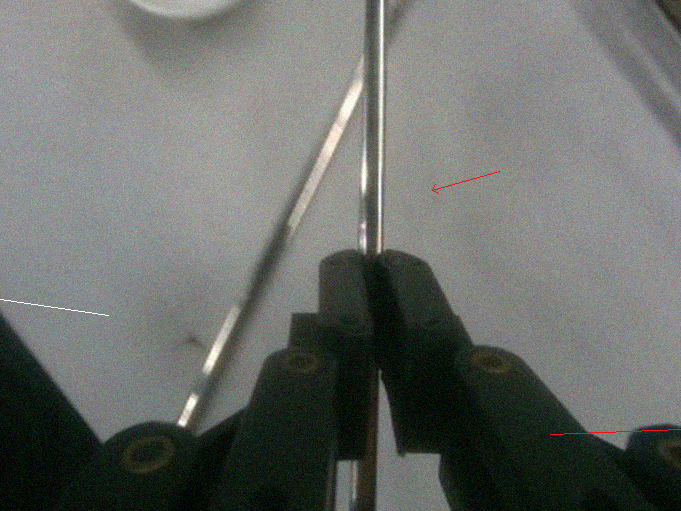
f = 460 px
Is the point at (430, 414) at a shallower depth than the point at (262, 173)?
yes
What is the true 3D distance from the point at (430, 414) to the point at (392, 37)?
roughly 13.1 cm
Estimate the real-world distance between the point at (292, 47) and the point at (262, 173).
roughly 4.4 cm
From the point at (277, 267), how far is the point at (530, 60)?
roughly 11.4 cm
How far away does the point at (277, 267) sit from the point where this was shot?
roughly 15.8 cm
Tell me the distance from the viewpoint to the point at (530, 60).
roughly 16.2 cm
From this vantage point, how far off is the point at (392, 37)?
roughly 16.0 cm
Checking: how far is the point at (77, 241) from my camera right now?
roughly 15.3 cm
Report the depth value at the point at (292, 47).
roughly 15.8 cm
